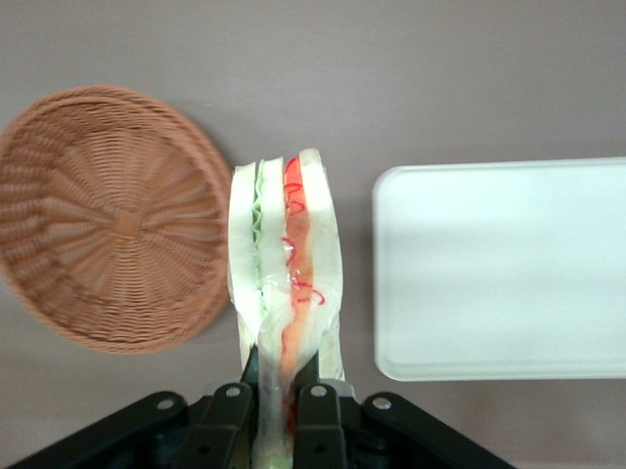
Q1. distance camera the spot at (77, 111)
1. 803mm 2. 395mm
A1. 2

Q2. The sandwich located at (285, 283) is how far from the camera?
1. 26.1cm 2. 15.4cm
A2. 2

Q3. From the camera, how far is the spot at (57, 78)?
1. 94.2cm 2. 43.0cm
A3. 2

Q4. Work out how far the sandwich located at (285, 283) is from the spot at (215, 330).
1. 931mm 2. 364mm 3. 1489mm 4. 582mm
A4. 2

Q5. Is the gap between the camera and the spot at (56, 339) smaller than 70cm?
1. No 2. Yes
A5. 2

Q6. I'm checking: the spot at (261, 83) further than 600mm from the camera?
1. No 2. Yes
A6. 1

